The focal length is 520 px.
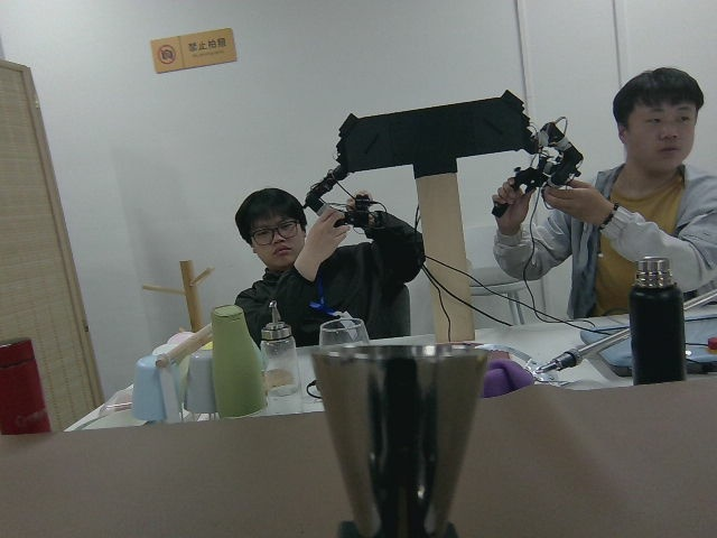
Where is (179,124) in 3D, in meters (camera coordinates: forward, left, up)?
(2.493, 0.857, 0.703)

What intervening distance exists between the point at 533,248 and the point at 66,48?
2.37 meters

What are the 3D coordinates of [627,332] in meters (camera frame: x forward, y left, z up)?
(0.886, -0.457, -0.103)

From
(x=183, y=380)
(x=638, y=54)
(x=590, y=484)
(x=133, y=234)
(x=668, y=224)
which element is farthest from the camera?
(x=133, y=234)

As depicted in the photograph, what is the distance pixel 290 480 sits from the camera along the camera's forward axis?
510mm

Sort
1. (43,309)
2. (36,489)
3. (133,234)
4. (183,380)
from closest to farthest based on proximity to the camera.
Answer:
(36,489) → (183,380) → (43,309) → (133,234)

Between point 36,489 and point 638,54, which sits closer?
point 36,489

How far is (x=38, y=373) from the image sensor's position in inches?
30.25

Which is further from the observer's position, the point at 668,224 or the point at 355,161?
the point at 668,224

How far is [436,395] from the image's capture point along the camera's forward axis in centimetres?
11.7

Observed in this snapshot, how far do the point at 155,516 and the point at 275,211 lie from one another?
1.07 metres

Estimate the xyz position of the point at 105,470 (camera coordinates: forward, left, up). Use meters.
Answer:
(0.584, 0.284, -0.223)

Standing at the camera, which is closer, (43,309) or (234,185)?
(43,309)

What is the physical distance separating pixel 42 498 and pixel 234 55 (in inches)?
90.00

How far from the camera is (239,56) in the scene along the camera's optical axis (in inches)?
95.92

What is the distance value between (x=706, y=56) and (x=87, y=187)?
292.7 cm

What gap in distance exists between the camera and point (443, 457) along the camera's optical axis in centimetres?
11.9

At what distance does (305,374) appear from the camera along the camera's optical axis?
1109 millimetres

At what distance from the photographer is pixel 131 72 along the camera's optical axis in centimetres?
247.4

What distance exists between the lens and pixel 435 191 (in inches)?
47.15

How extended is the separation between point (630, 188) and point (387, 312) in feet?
2.43

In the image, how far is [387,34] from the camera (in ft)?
7.83

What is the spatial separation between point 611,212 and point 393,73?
1509 mm
